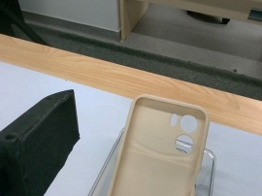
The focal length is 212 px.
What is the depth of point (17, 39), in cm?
48.3
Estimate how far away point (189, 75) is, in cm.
139.0
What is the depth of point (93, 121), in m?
0.313
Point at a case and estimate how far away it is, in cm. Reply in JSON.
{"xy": [158, 167], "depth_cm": 20.8}
